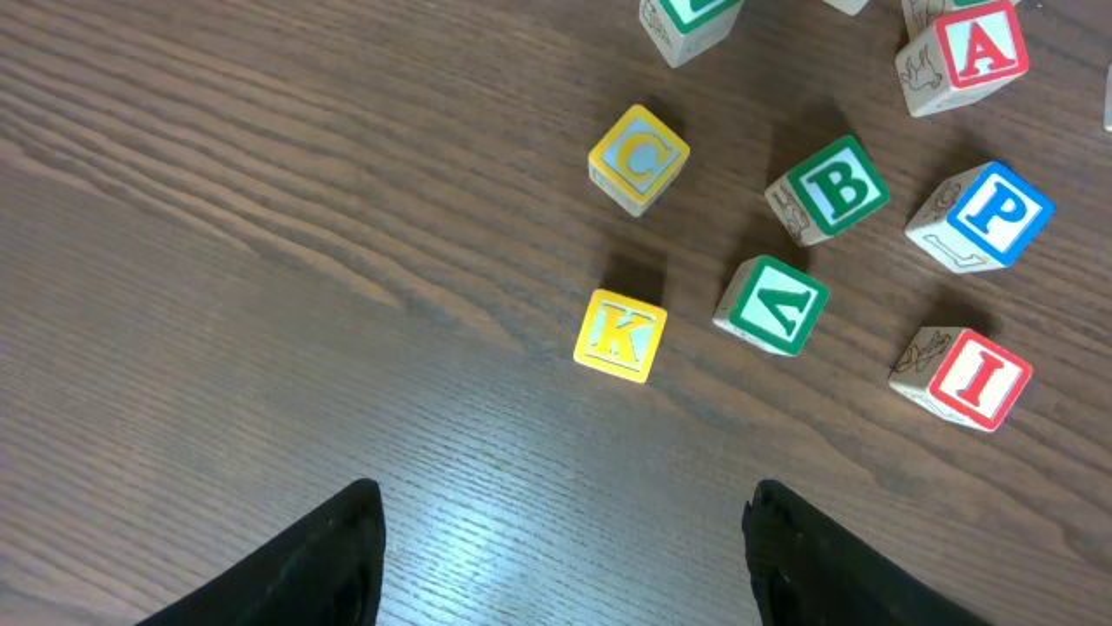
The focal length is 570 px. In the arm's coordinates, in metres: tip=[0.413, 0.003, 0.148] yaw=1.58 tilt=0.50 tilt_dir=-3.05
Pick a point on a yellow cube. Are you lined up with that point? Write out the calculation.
Yellow cube: pixel (638, 157)
Where the gripper would land: (572, 404)
Gap right in the image ≈ 0.025 m
Gap up in the image ≈ 0.101 m
Image right, in the arm's axes = (cos(yaw), sin(yaw)) = (cos(1.58), sin(1.58)) = (-0.009, 1.000)
Image up, in the arm's axes = (-sin(yaw), cos(yaw)) = (-1.000, -0.009)
Move = gap right × image right + gap up × image up = 0.025 × (-0.009, 1.000) + 0.101 × (-1.000, -0.009) = (-0.101, 0.024) m
Goal = tip + move = (0.413, 0.003) + (-0.101, 0.024) = (0.312, 0.027) m
Distance to move = √((-0.101)² + 0.024²) = 0.104 m
Lined up (within 0.02 m)? 0.104 ≥ 0.02, so no
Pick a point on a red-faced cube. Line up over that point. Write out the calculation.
Red-faced cube: pixel (959, 374)
Where the gripper would land: (572, 404)
Gap right in the image ≈ 0.146 m
Gap up in the image ≈ 0.018 m
Image right, in the arm's axes = (cos(yaw), sin(yaw)) = (cos(1.58), sin(1.58)) = (-0.009, 1.000)
Image up, in the arm's axes = (-sin(yaw), cos(yaw)) = (-1.000, -0.009)
Move = gap right × image right + gap up × image up = 0.146 × (-0.009, 1.000) + 0.018 × (-1.000, -0.009) = (-0.019, 0.146) m
Goal = tip + move = (0.413, 0.003) + (-0.019, 0.146) = (0.394, 0.149) m
Distance to move = √((-0.019)² + 0.146²) = 0.147 m
Lined up already (within 0.02 m)? 0.147 ≥ 0.02, so no
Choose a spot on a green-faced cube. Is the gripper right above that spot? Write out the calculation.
Green-faced cube: pixel (827, 193)
Where the gripper would land: (572, 404)
Gap right in the image ≈ 0.097 m
Gap up in the image ≈ 0.086 m
Image right, in the arm's axes = (cos(yaw), sin(yaw)) = (cos(1.58), sin(1.58)) = (-0.009, 1.000)
Image up, in the arm's axes = (-sin(yaw), cos(yaw)) = (-1.000, -0.009)
Move = gap right × image right + gap up × image up = 0.097 × (-0.009, 1.000) + 0.086 × (-1.000, -0.009) = (-0.087, 0.096) m
Goal = tip + move = (0.413, 0.003) + (-0.087, 0.096) = (0.326, 0.099) m
Distance to move = √((-0.087)² + 0.096²) = 0.130 m
Lined up (within 0.02 m)? 0.130 ≥ 0.02, so no
